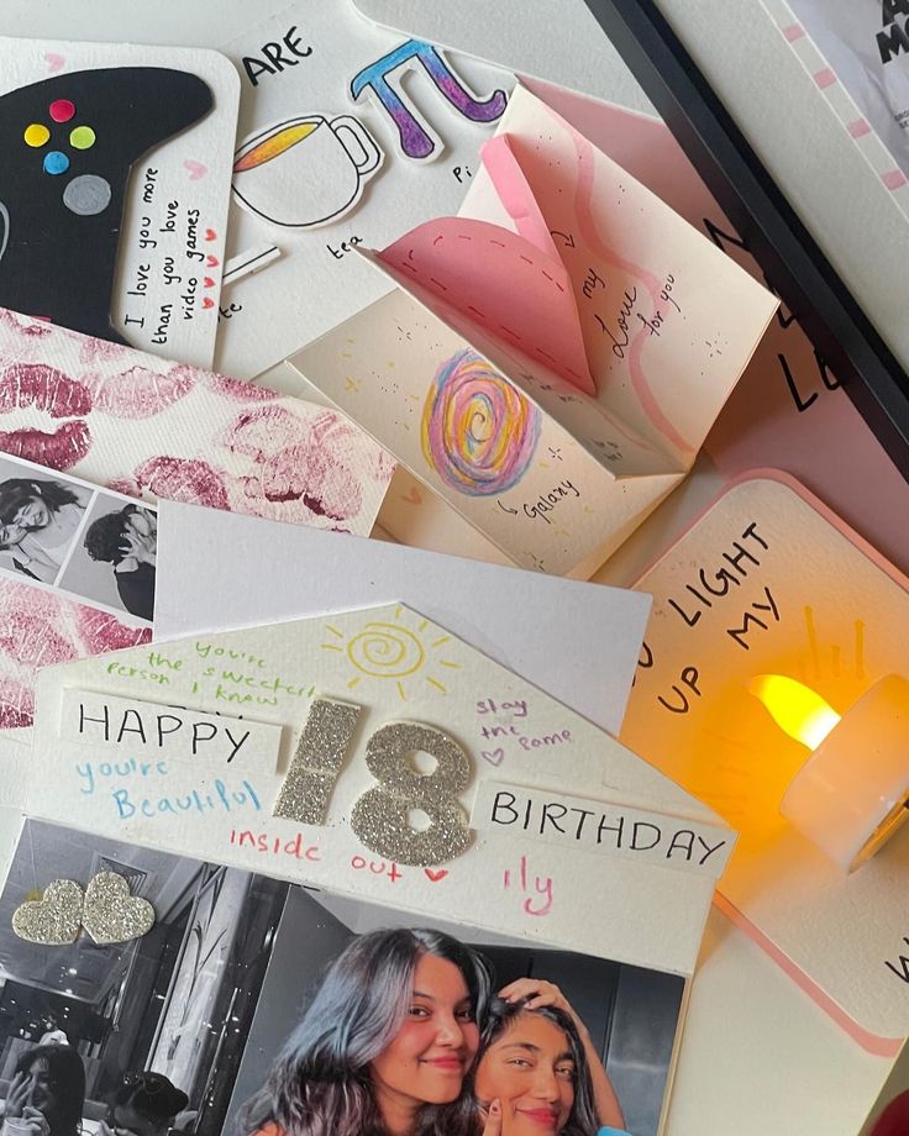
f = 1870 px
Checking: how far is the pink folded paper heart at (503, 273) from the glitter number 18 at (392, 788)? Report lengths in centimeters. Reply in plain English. Measured in 3D, the distance from the pink folded paper heart at (503, 273) to the glitter number 18 at (392, 788) is 17.5 centimeters.
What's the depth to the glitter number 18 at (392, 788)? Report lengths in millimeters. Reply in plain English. The z-distance from the camera to the glitter number 18 at (392, 788) is 600 millimeters.
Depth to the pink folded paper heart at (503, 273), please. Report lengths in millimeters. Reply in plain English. The camera is separated from the pink folded paper heart at (503, 273) by 625 millimeters.
